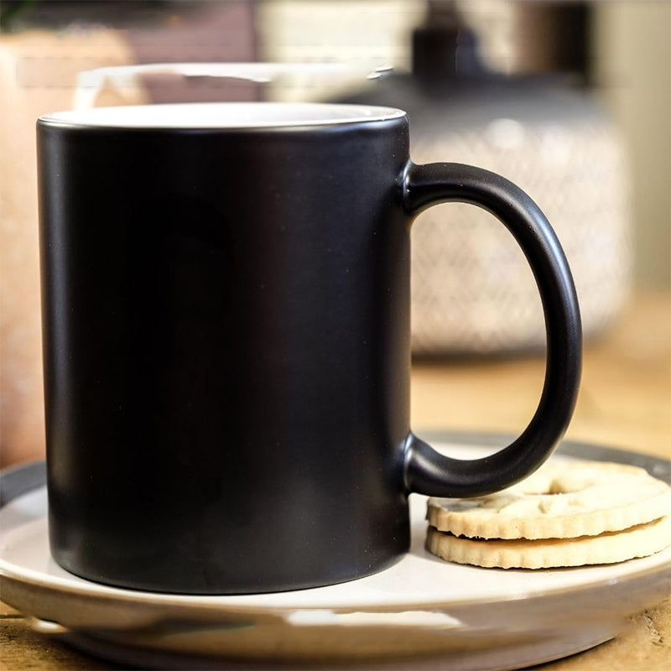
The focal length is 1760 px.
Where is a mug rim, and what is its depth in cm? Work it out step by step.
Pixel: (222, 115)
Endpoints: (39, 120), (406, 115)
Size in pixels = sqrt((406 - 39)^2 + (120 - 115)^2) = 367 px
Physical size: about 8.5 cm
Distance from the camera = focal length * physical size / size in pixels = 1760 * 8.5 / 367 = 40.8 cm
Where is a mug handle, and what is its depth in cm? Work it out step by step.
Pixel: (556, 329)
Endpoints: (498, 175), (506, 485)
Size in pixels = sqrt((506 - 498)^2 + (485 - 175)^2) = 310 px
Physical size: about 6.3 cm
Distance from the camera = focal length * physical size / size in pixels = 1760 * 6.3 / 310 = 35.8 cm
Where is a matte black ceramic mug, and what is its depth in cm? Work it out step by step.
Pixel: (252, 342)
Endpoints: (231, 590), (273, 107)
Size in pixels = sqrt((273 - 231)^2 + (590 - 107)^2) = 485 px
Physical size: about 9.7 cm
Distance from the camera = focal length * physical size / size in pixels = 1760 * 9.7 / 485 = 35.2 cm
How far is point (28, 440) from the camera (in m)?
0.490
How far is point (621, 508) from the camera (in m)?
0.358
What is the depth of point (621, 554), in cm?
35.9
